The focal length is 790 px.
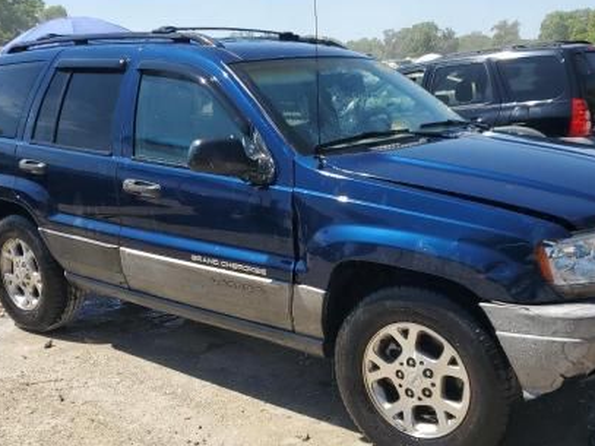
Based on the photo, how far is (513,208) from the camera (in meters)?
3.05

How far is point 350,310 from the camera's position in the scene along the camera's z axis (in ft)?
11.8

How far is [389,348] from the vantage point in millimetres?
3420

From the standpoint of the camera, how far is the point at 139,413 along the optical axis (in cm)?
412

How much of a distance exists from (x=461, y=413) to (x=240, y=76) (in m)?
1.95

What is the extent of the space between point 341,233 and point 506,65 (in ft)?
18.2

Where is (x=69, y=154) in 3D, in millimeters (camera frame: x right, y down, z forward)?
(-1347, -404, 4739)

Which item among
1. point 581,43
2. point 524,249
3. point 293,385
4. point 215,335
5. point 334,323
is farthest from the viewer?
point 581,43

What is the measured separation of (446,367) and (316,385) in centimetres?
132

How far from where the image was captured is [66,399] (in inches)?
170

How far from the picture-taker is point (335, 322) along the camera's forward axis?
3676mm

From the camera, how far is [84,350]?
16.7ft

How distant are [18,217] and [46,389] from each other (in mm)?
1354

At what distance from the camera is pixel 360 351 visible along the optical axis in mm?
3438

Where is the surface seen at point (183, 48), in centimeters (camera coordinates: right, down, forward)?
(-61, -93, 431)

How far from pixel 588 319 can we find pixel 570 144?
1589 mm

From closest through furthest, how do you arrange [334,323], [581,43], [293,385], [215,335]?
[334,323] → [293,385] → [215,335] → [581,43]

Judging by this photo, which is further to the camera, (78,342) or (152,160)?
(78,342)

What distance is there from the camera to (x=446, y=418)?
327 cm

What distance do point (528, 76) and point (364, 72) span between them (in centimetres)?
413

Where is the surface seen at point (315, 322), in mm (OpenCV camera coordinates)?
(82, 462, 3634)

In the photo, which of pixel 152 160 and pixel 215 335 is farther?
pixel 215 335

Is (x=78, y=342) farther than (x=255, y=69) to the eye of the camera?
Yes
